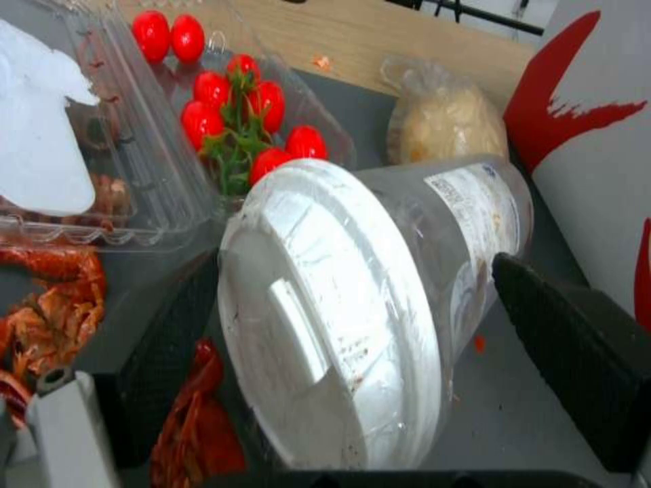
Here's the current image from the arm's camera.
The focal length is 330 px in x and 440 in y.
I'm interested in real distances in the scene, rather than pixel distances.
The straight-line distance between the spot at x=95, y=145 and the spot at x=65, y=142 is 1.8 centimetres.
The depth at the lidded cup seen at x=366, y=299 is 8.6 centimetres.
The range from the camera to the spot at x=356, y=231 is 9.0 centimetres.
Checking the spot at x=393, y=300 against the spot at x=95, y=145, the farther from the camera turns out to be the spot at x=95, y=145.
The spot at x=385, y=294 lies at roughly 8.6 centimetres from the camera.
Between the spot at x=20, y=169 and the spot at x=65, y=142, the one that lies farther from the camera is the spot at x=65, y=142.
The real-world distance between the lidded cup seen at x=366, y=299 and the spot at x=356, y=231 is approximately 1.4 centimetres.
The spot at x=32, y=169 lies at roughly 13.8 centimetres from the camera.
